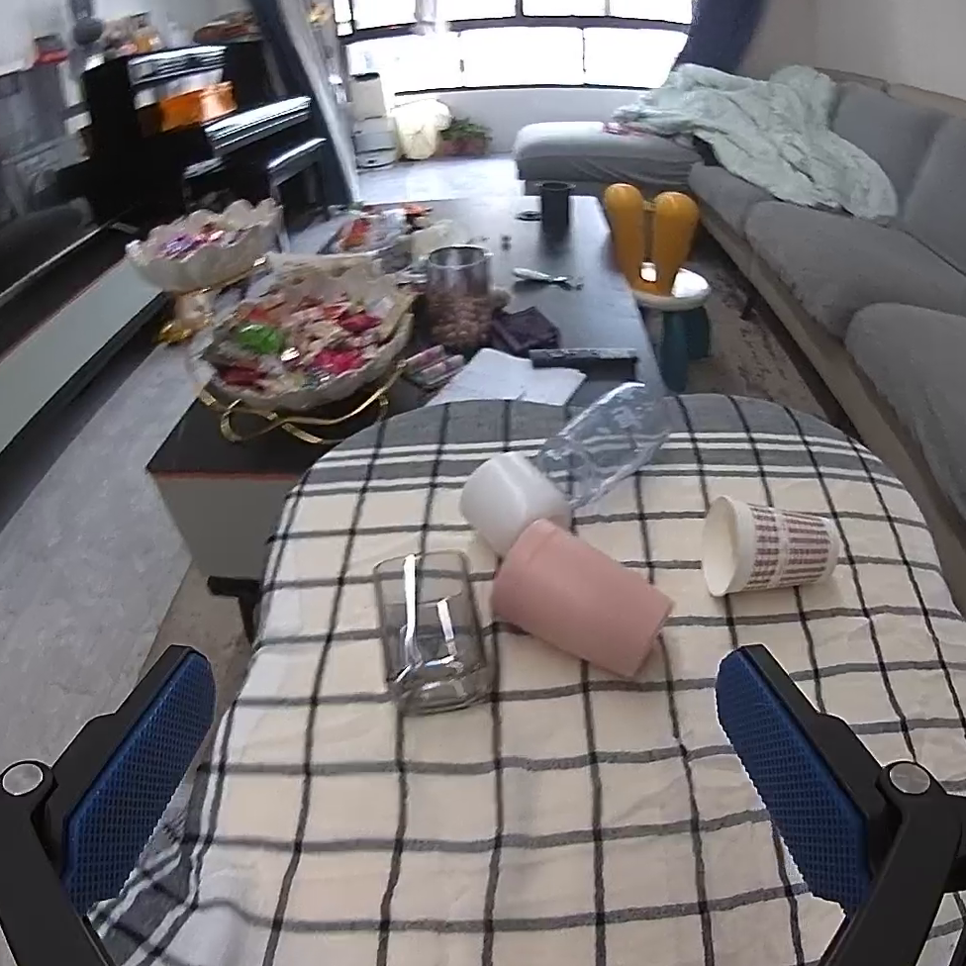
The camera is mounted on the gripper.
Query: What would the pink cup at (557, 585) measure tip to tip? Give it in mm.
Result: 107 mm.
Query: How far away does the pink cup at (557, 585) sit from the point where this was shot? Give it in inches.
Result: 15 in.
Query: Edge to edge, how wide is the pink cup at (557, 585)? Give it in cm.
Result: 7 cm.
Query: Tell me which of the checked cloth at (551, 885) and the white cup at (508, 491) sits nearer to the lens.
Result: The checked cloth.
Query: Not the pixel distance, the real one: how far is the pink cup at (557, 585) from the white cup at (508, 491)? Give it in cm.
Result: 10 cm.
